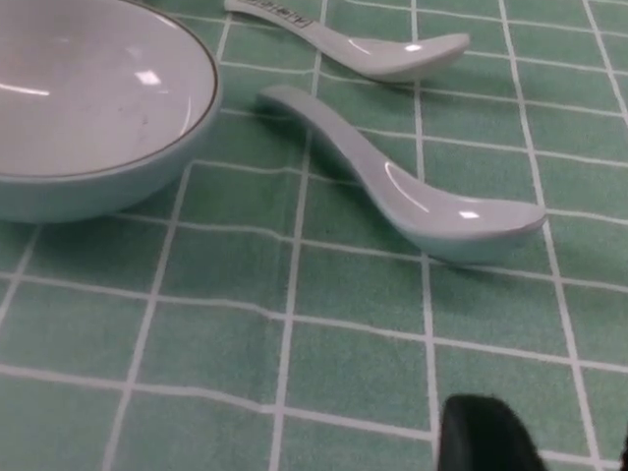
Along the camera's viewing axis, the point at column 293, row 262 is 33 cm out.
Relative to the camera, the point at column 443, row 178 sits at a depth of 38 cm.
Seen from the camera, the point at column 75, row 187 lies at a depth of 28 cm.
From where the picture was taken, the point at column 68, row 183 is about 28 cm away.
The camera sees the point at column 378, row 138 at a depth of 39 cm.
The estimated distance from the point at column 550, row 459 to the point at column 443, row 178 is 14 cm.
